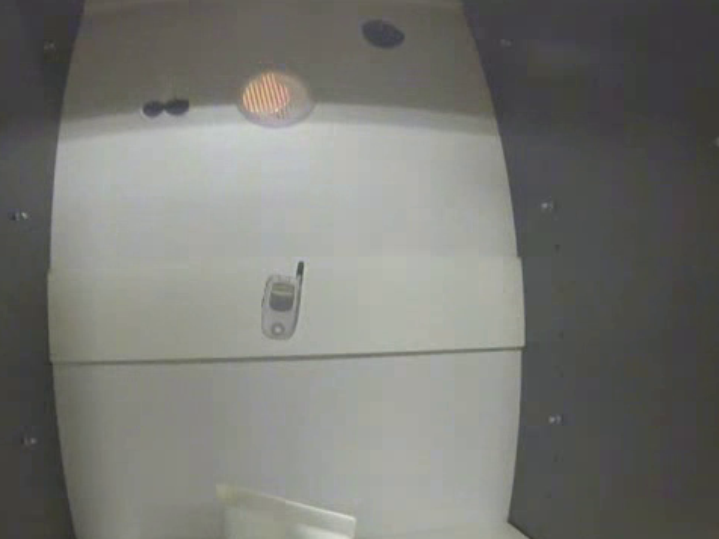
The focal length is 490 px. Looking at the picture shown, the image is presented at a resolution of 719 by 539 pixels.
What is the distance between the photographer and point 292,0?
38.2 centimetres

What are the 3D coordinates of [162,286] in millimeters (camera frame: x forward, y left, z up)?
(319, 136, -11)

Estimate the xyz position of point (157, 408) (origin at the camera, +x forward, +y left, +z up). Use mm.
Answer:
(305, 139, -109)

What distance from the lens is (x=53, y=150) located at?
12.42 inches

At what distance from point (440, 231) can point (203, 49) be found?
261 mm

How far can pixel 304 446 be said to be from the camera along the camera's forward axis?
0.32 m

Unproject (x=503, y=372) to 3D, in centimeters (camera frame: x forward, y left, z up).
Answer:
(36.3, -11.5, -8.7)

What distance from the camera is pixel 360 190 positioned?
0.36m

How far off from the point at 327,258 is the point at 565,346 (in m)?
0.18

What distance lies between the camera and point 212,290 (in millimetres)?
326

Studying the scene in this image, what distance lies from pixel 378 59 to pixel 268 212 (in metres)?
0.19

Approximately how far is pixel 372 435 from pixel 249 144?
0.866 ft

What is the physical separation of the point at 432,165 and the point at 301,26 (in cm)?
18.4

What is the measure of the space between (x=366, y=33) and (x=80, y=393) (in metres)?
0.41

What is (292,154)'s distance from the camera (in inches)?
14.06

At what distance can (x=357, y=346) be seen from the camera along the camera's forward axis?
339mm

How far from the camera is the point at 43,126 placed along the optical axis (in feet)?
0.97

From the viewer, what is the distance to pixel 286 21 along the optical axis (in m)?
0.38
